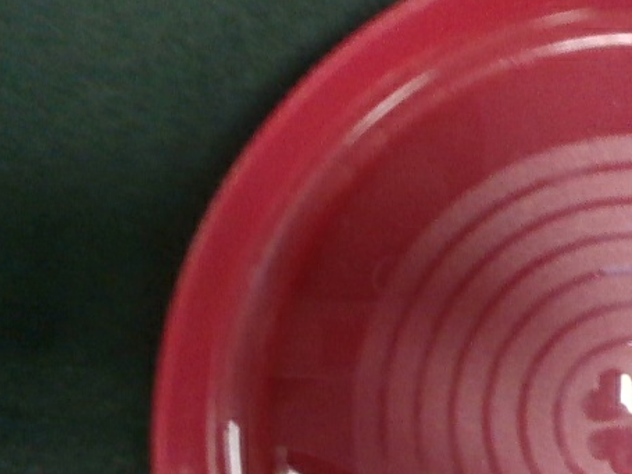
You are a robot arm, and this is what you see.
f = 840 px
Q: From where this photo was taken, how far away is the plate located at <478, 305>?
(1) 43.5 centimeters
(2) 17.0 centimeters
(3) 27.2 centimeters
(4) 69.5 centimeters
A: 2
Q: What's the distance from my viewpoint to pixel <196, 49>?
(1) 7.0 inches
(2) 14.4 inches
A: 1
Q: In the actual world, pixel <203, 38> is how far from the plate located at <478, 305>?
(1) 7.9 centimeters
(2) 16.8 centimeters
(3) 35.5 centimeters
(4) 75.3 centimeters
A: 1
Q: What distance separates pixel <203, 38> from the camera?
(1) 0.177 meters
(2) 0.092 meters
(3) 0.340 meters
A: 1
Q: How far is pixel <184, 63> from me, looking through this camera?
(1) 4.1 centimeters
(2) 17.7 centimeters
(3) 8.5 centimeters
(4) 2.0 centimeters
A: 2
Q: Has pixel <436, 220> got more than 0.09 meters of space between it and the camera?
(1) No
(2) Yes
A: 2
